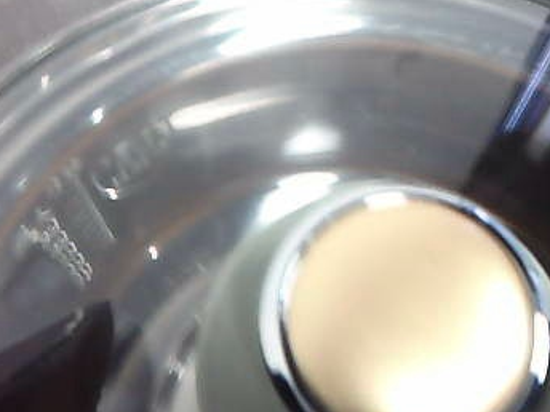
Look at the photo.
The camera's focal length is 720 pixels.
the knob at x=403, y=352 depth value: 11.3 centimeters
